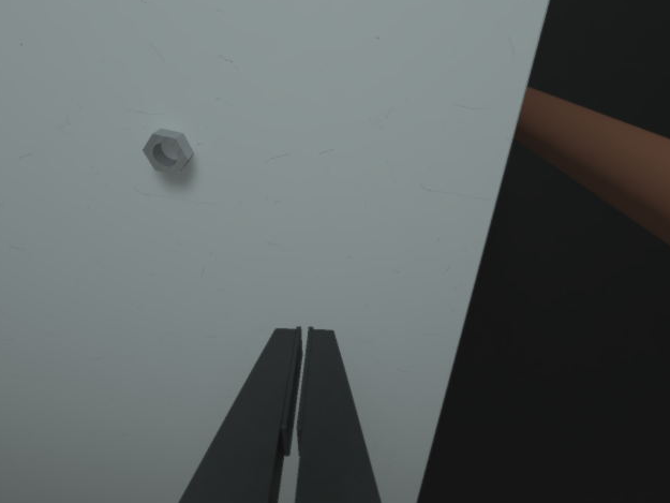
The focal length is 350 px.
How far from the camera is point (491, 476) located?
2.236 metres

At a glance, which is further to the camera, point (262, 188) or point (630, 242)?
point (630, 242)

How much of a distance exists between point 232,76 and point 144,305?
226 millimetres

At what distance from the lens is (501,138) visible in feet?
0.794

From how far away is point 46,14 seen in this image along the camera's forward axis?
0.666 ft

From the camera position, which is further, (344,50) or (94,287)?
(94,287)

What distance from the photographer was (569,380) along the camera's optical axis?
1.678 metres

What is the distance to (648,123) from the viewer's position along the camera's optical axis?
1.010 m

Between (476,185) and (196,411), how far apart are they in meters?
0.405

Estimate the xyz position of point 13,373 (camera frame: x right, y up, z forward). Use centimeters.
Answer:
(-35.6, -13.5, 38.8)

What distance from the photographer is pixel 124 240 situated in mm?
290

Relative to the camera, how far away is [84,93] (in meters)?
0.227

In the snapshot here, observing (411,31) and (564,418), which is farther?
(564,418)

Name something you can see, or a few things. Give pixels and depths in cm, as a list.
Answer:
- nut [161,158]: 24.3 cm

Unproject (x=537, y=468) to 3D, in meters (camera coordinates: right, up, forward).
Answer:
(1.265, -1.351, 2.172)

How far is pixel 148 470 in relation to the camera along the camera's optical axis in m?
0.513

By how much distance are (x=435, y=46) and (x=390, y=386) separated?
337 millimetres

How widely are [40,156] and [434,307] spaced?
33.8cm
